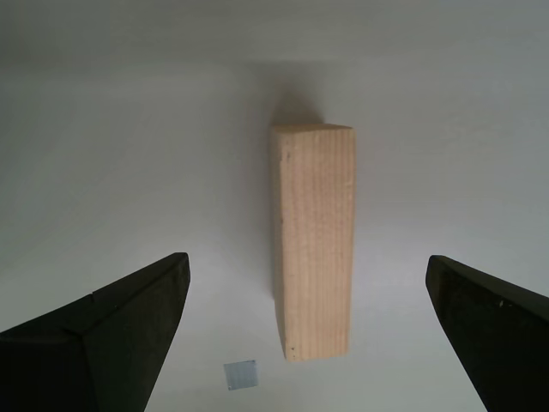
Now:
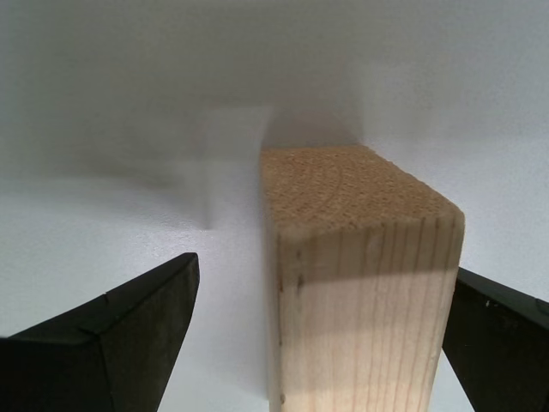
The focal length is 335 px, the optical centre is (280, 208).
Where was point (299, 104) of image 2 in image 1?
[289, 100]
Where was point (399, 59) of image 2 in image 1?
[341, 76]
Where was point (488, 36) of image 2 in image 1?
[387, 64]
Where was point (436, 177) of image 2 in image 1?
[369, 142]
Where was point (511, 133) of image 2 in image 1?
[409, 116]
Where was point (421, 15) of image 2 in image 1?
[350, 54]
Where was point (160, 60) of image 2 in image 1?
[218, 78]
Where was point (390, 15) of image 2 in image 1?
[334, 54]
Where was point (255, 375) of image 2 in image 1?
[265, 278]
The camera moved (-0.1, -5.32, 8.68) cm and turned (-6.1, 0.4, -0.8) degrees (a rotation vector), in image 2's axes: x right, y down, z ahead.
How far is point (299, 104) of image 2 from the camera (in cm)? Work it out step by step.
Same point in image 1: (289, 100)
Lens distortion: small
Without the rotation = (289, 100) rotated by (6.1, -0.4, 0.8) degrees = (289, 59)
Parallax in y = 59 - 104 = -45 px
Pixels from centre = 59 - 208 = -149 px
Depth = (focal length · move down - pixels from centre · move ahead) / parallax = (335 · (-5.32) - (-149) · 8.68) / (-45) = (-1782.2 - (-1293.32)) / (-45) = -488.88 / (-45) = 10.9 cm
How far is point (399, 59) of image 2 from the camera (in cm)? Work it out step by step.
Same point in image 1: (341, 76)
Lens distortion: small
Without the rotation = (341, 76) rotated by (6.1, -0.4, 0.8) degrees = (344, 34)
Parallax in x = 344 - 399 = -55 px
Pixels from centre = 344 - 280 = 64 px
Depth = (focal length · move right - pixels from centre · move ahead) / parallax = (335 · (-0.1) - 64 · 8.68) / (-55) = (-33.5 - 555.52) / (-55) = -589.02 / (-55) = 10.7 cm
